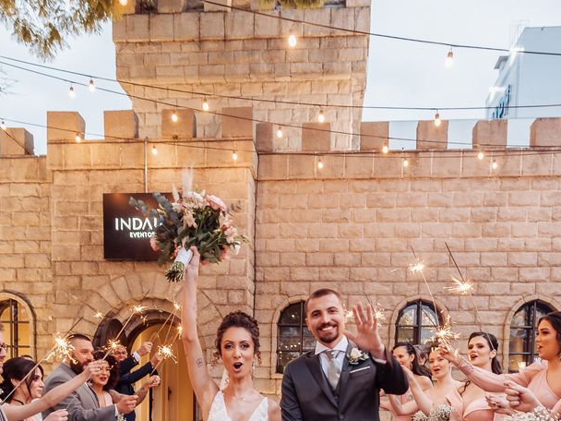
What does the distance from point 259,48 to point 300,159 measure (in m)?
2.47

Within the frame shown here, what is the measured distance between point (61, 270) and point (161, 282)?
1.56 meters

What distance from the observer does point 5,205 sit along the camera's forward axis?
7193 millimetres

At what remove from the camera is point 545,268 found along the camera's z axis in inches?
269

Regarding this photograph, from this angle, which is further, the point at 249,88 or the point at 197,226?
the point at 249,88

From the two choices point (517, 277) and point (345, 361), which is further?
point (517, 277)

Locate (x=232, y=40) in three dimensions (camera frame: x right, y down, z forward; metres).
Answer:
(-0.90, -3.15, 8.12)

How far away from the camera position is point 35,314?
7.13 meters

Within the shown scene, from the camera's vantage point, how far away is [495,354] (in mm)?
3934

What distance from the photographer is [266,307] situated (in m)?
7.09

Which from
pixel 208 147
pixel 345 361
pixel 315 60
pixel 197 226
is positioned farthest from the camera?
pixel 315 60

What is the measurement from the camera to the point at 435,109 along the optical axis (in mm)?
6690

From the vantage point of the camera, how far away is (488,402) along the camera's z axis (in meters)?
2.58

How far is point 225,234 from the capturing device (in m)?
2.81

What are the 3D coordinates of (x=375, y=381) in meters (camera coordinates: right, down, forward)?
(0.46, 0.83, 2.14)

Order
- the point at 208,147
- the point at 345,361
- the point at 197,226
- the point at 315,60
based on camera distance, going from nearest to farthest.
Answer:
the point at 345,361, the point at 197,226, the point at 208,147, the point at 315,60

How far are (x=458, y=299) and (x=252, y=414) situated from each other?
5.28 m

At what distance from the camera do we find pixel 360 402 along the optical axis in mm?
2111

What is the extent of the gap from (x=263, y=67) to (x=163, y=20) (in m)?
2.07

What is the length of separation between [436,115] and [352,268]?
2737mm

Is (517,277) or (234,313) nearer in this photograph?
(234,313)

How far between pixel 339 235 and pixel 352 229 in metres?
0.24

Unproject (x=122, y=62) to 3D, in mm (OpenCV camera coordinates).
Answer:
(-3049, -2852, 8413)
